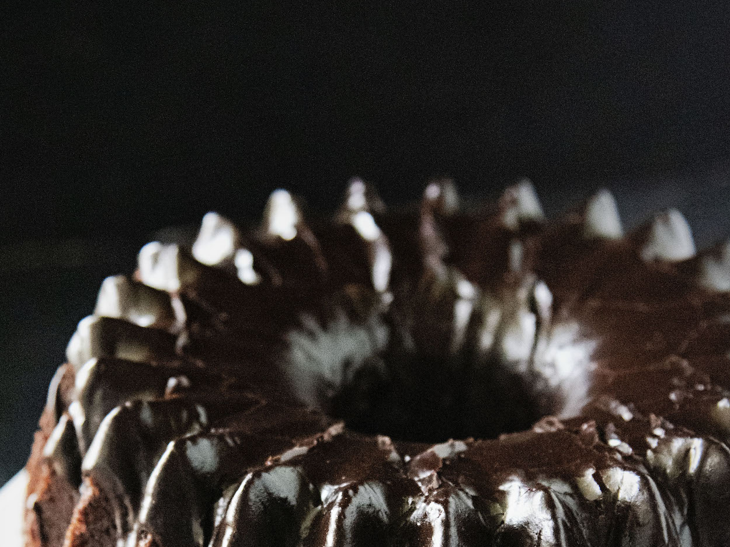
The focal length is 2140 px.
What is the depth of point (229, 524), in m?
0.552
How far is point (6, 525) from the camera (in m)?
0.664
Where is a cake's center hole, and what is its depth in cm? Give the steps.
Pixel: (435, 401)
Edge pixels: (332, 399), (550, 410)
Size in the image = sqrt((550 - 332)^2 + (410 - 399)^2) = 218 px
True size ≈ 6.7 cm
Depth = focal length * true size / size in the image = 2140 * 6.7 / 218 = 65.8 cm
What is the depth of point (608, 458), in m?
0.561
